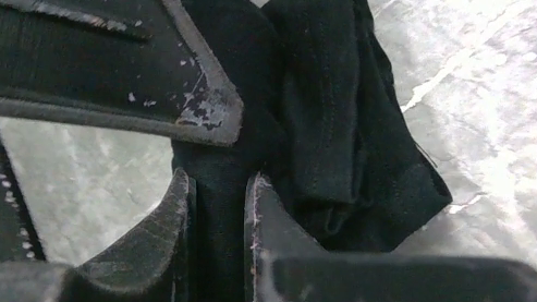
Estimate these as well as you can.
Checking alignment with the black cloth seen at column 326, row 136: does the arm go left or right?
right
In the approach direction, what's the distance between the fingertips and the black cloth in cm? Number only.
1.0
